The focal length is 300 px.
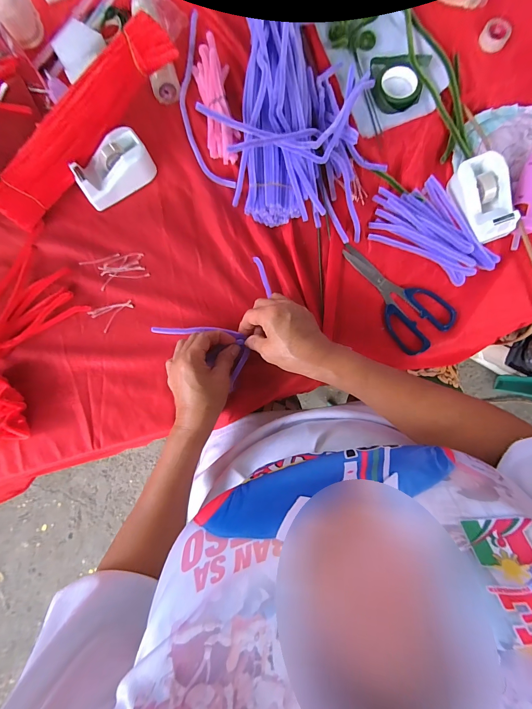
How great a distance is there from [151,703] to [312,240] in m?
0.442

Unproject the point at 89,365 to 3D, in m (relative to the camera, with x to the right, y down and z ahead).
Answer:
(-0.240, 0.015, 0.413)

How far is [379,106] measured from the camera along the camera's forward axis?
42.1 cm

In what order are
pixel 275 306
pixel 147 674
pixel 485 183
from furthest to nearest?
pixel 485 183
pixel 275 306
pixel 147 674

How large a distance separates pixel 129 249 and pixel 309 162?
0.880 ft

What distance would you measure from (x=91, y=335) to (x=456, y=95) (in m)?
0.601

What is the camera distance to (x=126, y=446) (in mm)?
408

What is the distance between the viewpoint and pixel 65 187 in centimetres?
40.5

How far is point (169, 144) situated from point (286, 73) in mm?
176

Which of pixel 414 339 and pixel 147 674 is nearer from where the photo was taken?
pixel 147 674

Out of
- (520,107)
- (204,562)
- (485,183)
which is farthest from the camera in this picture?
(520,107)

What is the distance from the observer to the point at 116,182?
401mm

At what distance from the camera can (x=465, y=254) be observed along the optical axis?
0.400 m

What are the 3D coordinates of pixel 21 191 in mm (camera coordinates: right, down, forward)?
(-308, -205, 382)

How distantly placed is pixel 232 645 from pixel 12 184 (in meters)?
0.515

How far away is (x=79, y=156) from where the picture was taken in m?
0.393

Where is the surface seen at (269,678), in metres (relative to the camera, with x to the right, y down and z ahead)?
(0.002, 0.145, 0.136)

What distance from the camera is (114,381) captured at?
1.354 ft

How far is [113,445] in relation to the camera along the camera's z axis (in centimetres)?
40.5

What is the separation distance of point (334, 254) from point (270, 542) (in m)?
0.354

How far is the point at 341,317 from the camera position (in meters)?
0.403

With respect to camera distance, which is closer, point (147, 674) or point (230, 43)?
point (147, 674)

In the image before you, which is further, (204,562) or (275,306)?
(275,306)
